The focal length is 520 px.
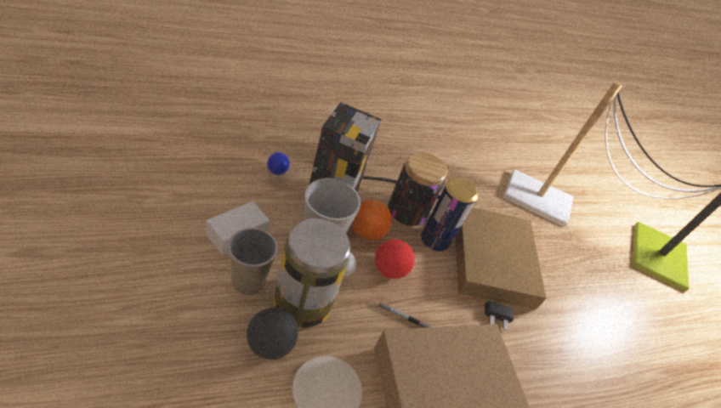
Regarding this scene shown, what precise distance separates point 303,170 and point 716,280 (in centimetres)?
82.3

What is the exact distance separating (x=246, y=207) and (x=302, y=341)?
0.227 m

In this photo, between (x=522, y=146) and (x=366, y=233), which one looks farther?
(x=522, y=146)

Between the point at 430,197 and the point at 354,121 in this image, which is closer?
the point at 354,121

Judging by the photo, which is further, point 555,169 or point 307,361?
point 555,169

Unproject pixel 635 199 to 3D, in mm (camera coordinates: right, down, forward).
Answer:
(597, -10, 1123)

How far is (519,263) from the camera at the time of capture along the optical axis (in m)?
0.861

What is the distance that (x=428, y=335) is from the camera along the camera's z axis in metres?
0.706

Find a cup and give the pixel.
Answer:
(251, 252)

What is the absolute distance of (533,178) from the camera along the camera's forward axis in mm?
1064

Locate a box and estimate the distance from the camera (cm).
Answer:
(345, 145), 75.6 cm

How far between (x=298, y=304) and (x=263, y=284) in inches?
3.38

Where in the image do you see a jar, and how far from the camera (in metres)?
(311, 270), 0.632 metres

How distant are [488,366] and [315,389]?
0.232m

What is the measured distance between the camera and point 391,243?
80.0cm

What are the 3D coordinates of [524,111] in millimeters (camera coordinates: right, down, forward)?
(399, -225, 1261)

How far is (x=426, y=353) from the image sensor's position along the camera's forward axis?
0.686 metres

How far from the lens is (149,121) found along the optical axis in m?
0.937

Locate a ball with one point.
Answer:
(278, 163)

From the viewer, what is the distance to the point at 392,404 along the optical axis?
2.160 ft

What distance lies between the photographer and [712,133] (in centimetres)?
141.1
